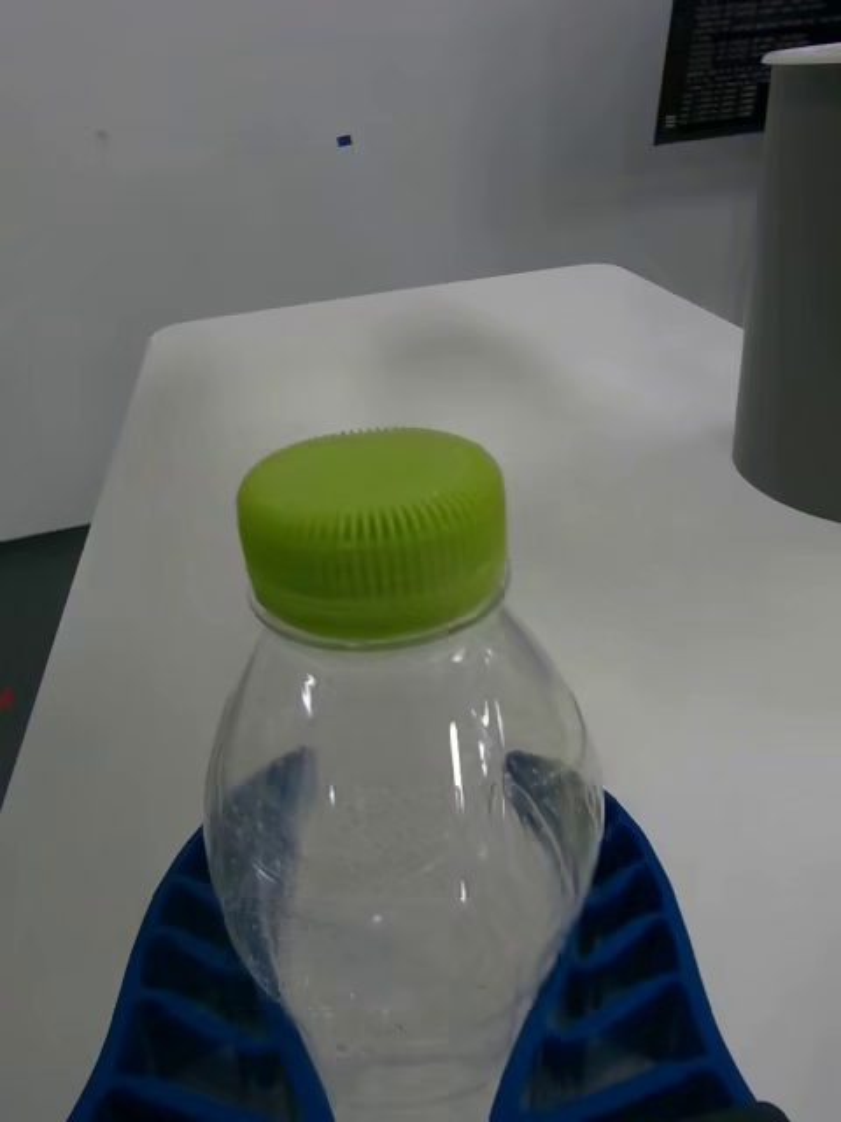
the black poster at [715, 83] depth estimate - 1302 mm
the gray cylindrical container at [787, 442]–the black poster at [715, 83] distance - 1288 mm
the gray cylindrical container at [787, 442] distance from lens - 405 mm
